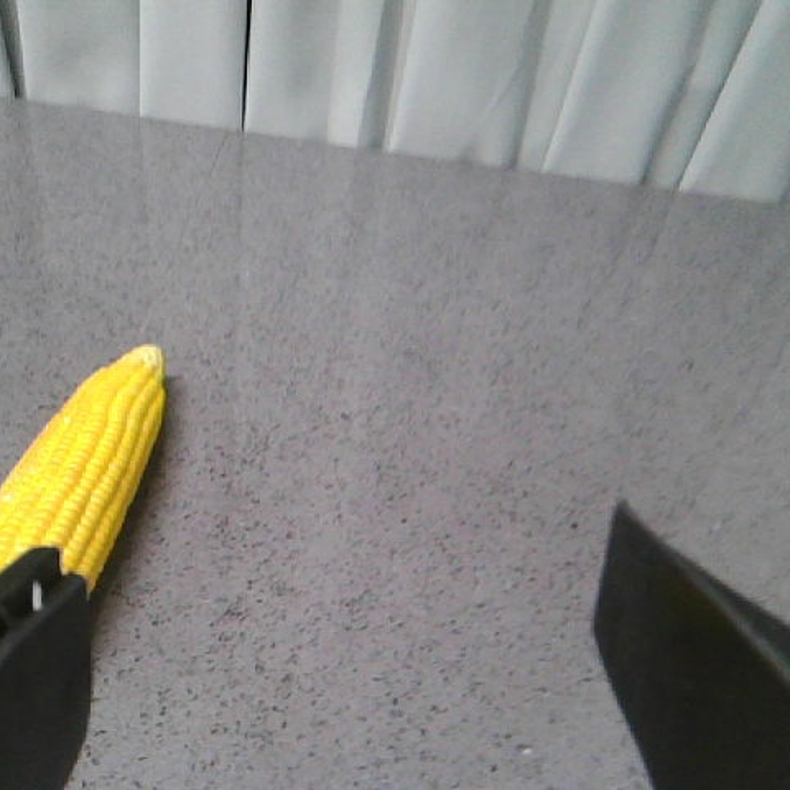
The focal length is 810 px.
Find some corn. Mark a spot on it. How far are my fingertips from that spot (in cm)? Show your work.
Where the fingertips would meet: pixel (343, 598), depth ≈ 11.7 cm
Corn: pixel (66, 497), depth ≈ 31.4 cm
Ahead = object depth − fingertip depth = 31.4 − 11.7 = 19.7 cm
Right of the fingertips ≈ -10.2 cm
Down from the fingertips ≈ 1.5 cm
Straight-line distance = √(ahead² + right² + down²) = √(19.7² + (-10.2)² + 1.5²) = 22.2 cm
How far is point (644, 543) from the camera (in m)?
0.106
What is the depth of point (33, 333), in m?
0.461
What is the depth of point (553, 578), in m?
0.366
